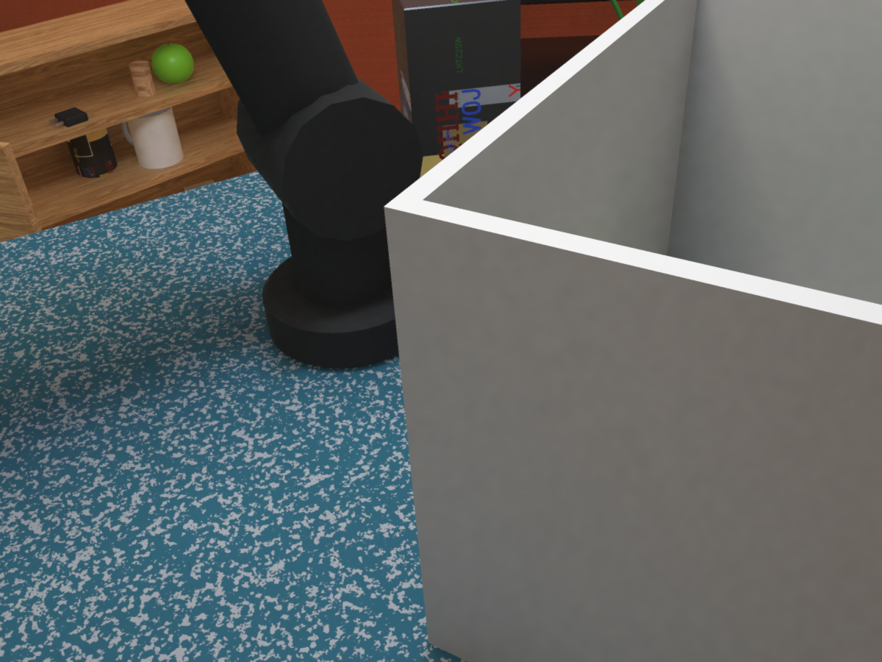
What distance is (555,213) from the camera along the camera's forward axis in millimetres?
364

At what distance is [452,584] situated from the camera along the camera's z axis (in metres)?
0.35

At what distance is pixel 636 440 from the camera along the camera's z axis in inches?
10.23

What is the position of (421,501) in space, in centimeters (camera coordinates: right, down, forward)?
(-0.7, 6.5, 33.4)

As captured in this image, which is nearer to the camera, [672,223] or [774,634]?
[774,634]

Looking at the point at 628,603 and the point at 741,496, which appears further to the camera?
the point at 628,603

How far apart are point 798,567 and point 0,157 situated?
116.6cm

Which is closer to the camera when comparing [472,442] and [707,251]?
[472,442]

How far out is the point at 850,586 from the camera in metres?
0.25

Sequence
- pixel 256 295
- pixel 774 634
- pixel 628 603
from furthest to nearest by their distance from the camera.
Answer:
pixel 256 295
pixel 628 603
pixel 774 634

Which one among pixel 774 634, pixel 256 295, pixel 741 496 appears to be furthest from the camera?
pixel 256 295

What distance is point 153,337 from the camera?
59.3 centimetres

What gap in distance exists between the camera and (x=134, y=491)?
47.6 cm

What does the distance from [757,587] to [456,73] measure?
1.205 feet

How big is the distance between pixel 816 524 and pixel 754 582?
3.5 cm

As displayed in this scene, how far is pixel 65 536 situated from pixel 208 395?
0.399ft

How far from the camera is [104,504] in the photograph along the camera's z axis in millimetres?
469

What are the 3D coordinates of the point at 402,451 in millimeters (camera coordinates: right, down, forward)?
(-22, 68, 491)

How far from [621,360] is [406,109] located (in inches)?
14.46

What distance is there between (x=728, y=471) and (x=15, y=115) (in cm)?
166.7

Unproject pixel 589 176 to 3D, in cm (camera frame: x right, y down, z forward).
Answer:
(6.7, -7.0, 39.0)

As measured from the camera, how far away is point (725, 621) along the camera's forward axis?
28.2cm

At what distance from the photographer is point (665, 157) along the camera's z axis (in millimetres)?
493
